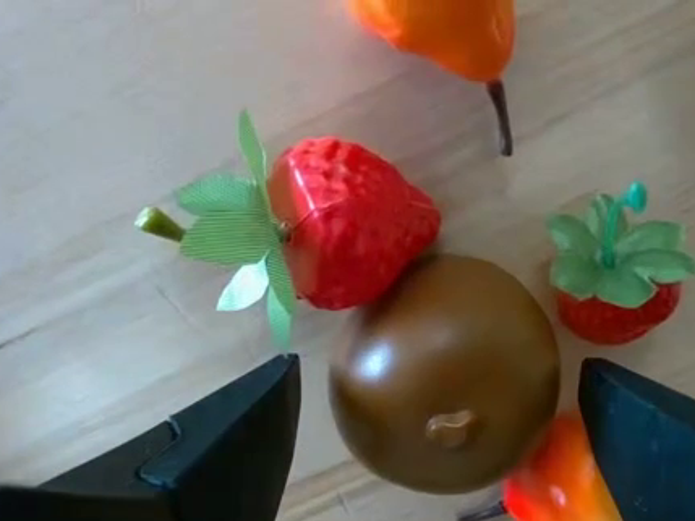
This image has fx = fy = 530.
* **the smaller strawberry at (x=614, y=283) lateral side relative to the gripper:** right
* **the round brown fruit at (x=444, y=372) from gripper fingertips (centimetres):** 1.5
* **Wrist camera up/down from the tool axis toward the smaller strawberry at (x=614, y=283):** up
